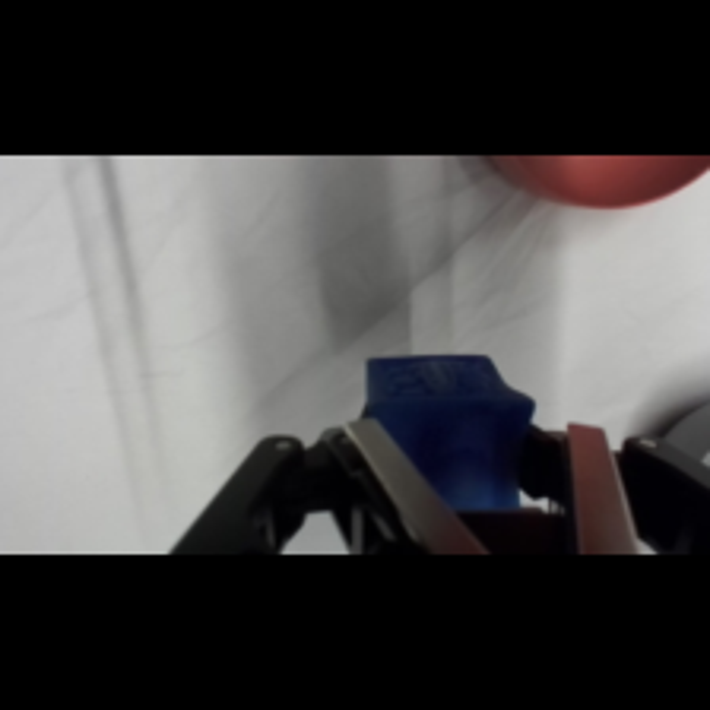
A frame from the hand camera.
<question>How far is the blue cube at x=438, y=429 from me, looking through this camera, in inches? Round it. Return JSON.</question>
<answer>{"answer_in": 5}</answer>
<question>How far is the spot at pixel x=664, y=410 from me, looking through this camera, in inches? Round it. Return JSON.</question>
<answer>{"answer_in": 13}</answer>
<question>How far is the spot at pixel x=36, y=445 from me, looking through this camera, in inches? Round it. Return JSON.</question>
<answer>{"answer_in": 12}</answer>
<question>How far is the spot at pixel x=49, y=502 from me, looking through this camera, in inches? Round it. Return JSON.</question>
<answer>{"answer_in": 12}</answer>
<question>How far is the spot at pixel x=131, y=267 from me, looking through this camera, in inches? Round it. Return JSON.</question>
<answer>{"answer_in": 11}</answer>
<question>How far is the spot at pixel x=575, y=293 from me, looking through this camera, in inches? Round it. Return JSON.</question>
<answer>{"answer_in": 12}</answer>
